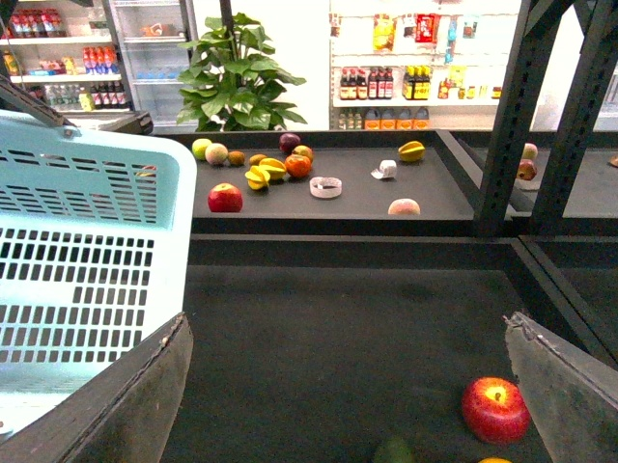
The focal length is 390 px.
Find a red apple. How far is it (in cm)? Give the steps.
Pixel: (224, 197)
Opposite edges: (208, 197), (241, 197)
Span in the image = 241 - 208 = 33 px
Real span ~ 9.2 cm
Depth = focal length * real span / span in the image = 390 * 9.2 / 33 = 108.7 cm
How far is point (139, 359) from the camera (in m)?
0.08
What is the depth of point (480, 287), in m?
0.78
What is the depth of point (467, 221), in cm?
88.0
